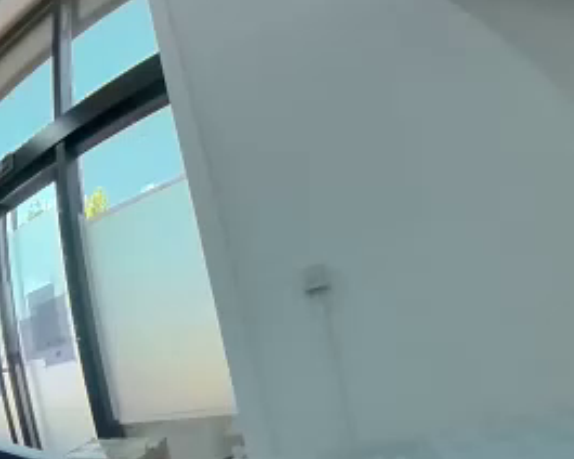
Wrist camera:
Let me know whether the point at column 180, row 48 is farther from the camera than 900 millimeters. yes
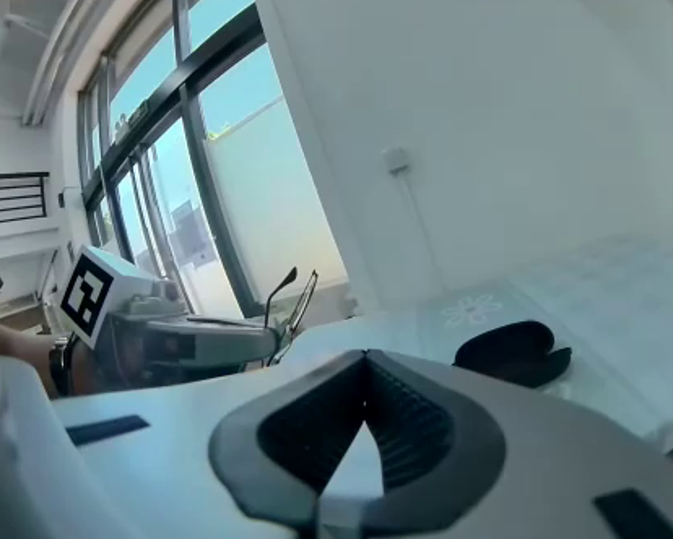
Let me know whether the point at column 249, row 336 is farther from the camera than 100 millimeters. yes
